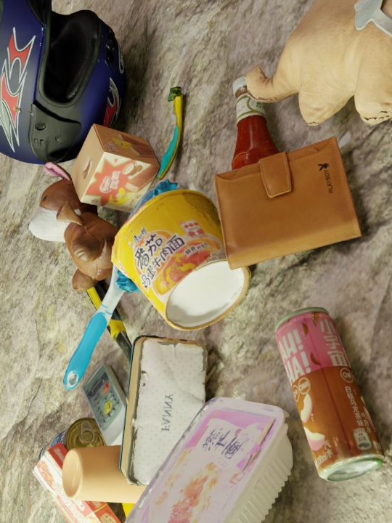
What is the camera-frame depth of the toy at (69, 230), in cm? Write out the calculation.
Opposite edges: (48, 163), (85, 290)
Real span across the line of sight ≈ 20.5 cm
Apparent span = √((85 - 48)² + (290 - 163)²) = 132 px
Focal length ≈ 670 px
Depth = focal length · real span / apparent span = 670 · 20.5 / 132 = 104.1 cm
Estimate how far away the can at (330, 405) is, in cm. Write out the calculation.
Opposite edges: (295, 311), (358, 476)
Real span across the line of sight ≈ 15.8 cm
Apparent span = √((358 - 295)² + (476 - 311)²) = 177 px
Depth = focal length · real span / apparent span = 670 · 15.8 / 177 = 59.8 cm
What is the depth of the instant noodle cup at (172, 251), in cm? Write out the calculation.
Opposite edges: (137, 210), (233, 308)
Real span across the line of sight ≈ 15.8 cm
Apparent span = √((233 - 137)² + (308 - 210)²) = 137 px
Depth = focal length · real span / apparent span = 670 · 15.8 / 137 = 77.3 cm
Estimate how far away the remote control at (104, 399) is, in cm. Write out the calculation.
Opposite edges: (92, 372), (121, 444)
Real span across the line of sight ≈ 11.1 cm
Apparent span = √((121 - 92)² + (444 - 372)²) = 78 px
Depth = focal length · real span / apparent span = 670 · 11.1 / 78 = 95.3 cm
